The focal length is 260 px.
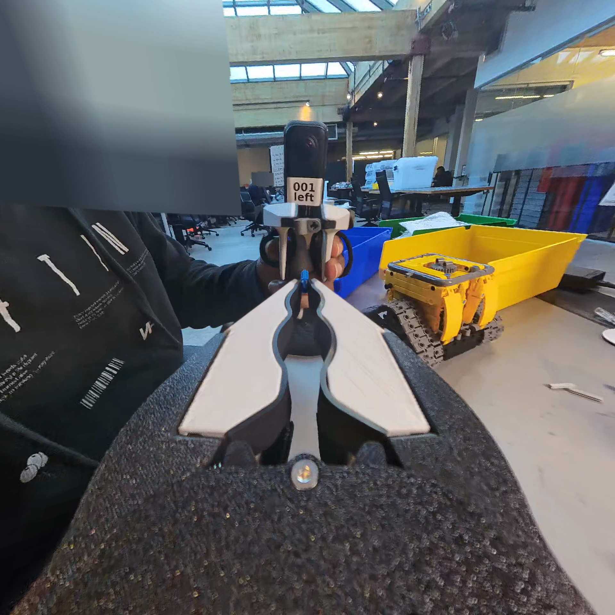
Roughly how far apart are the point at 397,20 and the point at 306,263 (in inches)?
239.40

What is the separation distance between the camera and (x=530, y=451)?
0.22 meters

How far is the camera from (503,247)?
57.4 centimetres

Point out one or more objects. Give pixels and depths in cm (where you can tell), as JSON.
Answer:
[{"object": "black printed sweatshirt", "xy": [83, 316], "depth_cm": 20.4}, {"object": "grey connector", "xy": [445, 265], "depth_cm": 30.3}, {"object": "blue bin", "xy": [362, 246], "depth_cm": 53.6}, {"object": "short blue pin", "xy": [304, 276]}, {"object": "yellow tracked toy vehicle", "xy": [439, 299], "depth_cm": 27.7}, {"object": "yellow bin", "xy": [519, 259], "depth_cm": 38.4}]

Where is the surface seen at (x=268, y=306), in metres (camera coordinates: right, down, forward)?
(-0.017, 0.000, 0.111)

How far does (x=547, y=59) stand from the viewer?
12.598 feet

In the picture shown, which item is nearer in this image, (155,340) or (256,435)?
(256,435)

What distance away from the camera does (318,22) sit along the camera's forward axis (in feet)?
13.20

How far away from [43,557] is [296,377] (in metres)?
0.23

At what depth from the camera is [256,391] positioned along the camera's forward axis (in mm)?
73

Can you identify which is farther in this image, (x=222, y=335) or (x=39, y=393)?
(x=39, y=393)

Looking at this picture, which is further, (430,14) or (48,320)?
(430,14)

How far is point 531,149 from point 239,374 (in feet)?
19.62

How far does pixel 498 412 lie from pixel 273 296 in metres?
0.27

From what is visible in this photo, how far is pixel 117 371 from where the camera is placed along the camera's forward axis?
220 mm

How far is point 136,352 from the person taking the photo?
0.807 feet

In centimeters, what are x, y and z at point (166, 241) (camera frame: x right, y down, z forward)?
(-20.8, -9.7, 37.9)

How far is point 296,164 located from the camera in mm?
271
